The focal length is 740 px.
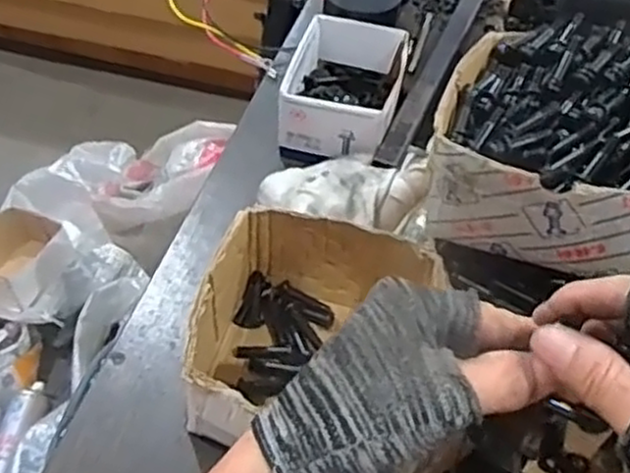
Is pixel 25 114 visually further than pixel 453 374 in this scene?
Yes

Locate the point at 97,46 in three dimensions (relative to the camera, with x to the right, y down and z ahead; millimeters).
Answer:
(-504, -440, 1674)

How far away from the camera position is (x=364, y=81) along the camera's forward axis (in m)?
0.676

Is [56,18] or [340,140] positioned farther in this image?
[56,18]

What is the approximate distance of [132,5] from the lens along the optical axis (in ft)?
5.145

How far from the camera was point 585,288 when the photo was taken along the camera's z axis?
32.4cm

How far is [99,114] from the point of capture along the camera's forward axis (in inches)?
69.88

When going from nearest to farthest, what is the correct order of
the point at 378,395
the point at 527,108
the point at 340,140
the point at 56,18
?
the point at 378,395
the point at 527,108
the point at 340,140
the point at 56,18

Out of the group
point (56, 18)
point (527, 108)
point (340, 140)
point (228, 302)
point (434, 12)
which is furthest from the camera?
point (56, 18)

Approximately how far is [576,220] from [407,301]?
11.9 centimetres

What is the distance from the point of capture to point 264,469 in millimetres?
315

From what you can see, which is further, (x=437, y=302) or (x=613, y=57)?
(x=613, y=57)

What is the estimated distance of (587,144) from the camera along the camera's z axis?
41.8cm

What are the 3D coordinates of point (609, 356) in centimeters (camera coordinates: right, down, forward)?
(11.8, 4.7, 30.6)

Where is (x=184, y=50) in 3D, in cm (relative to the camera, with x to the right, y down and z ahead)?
(-29.4, -42.0, 163.9)

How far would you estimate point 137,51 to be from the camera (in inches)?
65.26

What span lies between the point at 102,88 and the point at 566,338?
1606 millimetres

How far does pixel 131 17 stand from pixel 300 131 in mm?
1148

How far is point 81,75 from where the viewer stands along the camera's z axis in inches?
67.75

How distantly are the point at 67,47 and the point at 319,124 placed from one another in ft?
4.206

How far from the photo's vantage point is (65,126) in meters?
1.763

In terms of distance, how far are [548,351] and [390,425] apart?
0.239 ft

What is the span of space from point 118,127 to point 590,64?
1.504 metres
